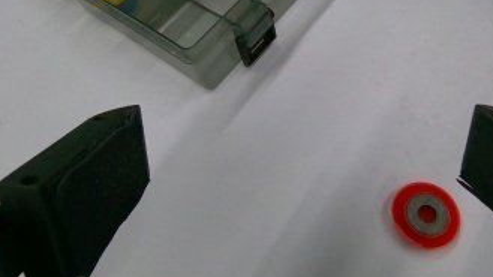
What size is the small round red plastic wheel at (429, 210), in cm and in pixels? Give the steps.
Physical span ≈ 2.9 cm
Endpoints: (403, 237), (447, 193)
Span in the image = √((447 - 403)² + (237 - 193)²) = 62 px
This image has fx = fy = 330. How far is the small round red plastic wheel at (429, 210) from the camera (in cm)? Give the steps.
Depth = focal length × physical span / span in the image = 330 × 2.9 / 62 = 15.4 cm
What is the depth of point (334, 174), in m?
0.163
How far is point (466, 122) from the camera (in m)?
0.169
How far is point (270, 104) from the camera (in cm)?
18.4
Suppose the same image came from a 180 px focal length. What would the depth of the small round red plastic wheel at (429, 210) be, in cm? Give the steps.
Depth = focal length × physical span / span in the image = 180 × 2.9 / 62 = 8.4 cm
